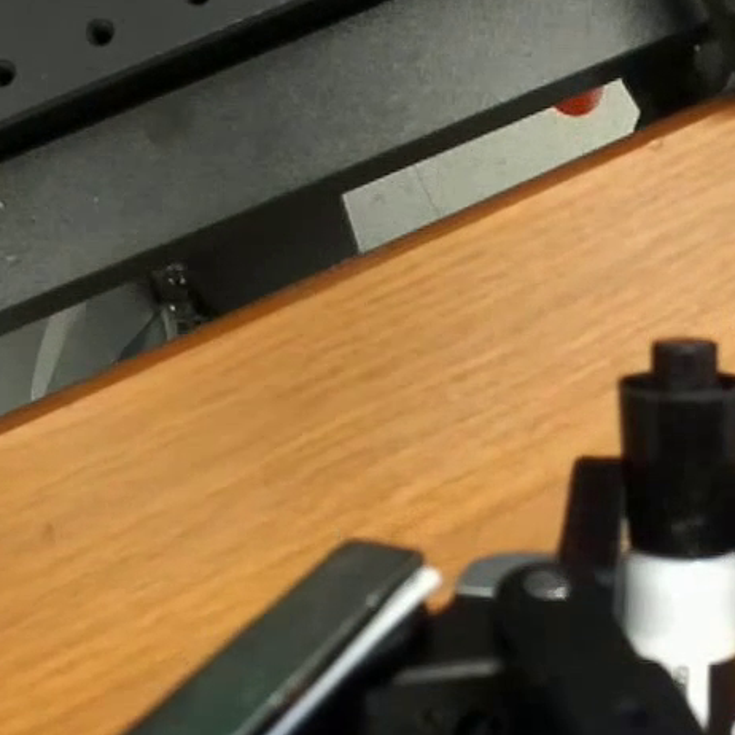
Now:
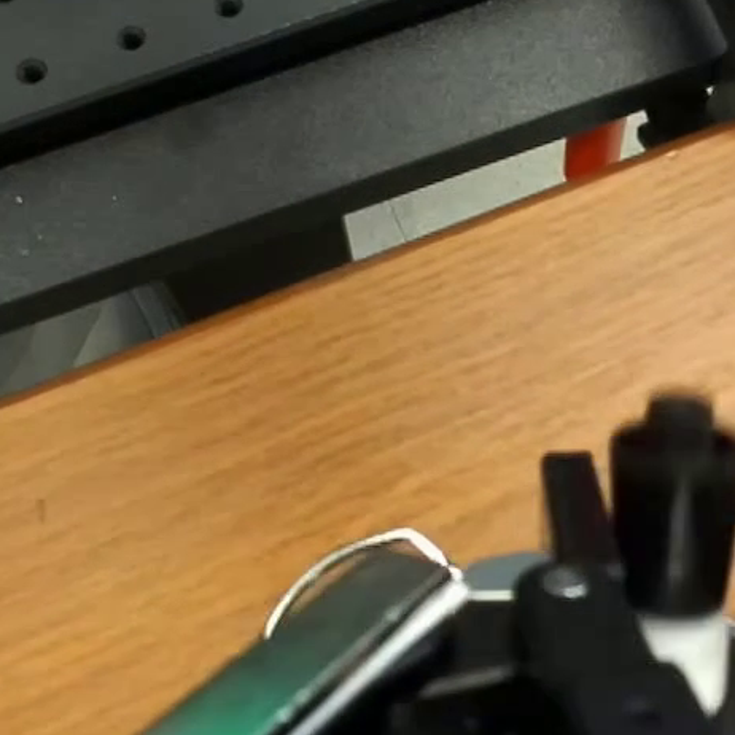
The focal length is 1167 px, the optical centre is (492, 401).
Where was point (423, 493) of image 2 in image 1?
[419, 503]
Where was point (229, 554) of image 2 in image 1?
[235, 569]
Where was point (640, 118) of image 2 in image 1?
[623, 82]
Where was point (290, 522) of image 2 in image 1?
[291, 536]
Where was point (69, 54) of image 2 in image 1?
[37, 53]
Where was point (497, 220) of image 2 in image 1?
[481, 219]
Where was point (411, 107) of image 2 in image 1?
[389, 91]
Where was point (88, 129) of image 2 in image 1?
[63, 127]
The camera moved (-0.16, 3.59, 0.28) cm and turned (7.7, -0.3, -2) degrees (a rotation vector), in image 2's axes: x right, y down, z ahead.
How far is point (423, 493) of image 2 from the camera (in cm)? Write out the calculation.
Match in image 1: (419, 503)
Lens distortion: small
Corrected for the turn = (419, 503) rotated by (-7.7, 0.3, 2) degrees = (417, 661)
Parallax in y = 661 - 493 = 168 px
Pixels from centre = 661 - 401 = 260 px
Depth = (focal length * move down - pixels from centre * move ahead) / parallax = (1167 * 3.59 - 260 * 0.28) / 168 = (4189.53 - 72.8) / 168 = 4116.73 / 168 = 24.5 cm
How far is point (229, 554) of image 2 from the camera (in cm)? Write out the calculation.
Match in image 1: (235, 569)
Lens distortion: small
Corrected for the turn = (235, 569) rotated by (-7.7, 0.3, 2) degrees = (226, 724)
Parallax in y = 724 - 554 = 170 px
Pixels from centre = 724 - 401 = 323 px
Depth = (focal length * move down - pixels from centre * move ahead) / parallax = (1167 * 3.59 - 323 * 0.28) / 170 = (4189.53 - 90.44) / 170 = 4099.09 / 170 = 24.1 cm
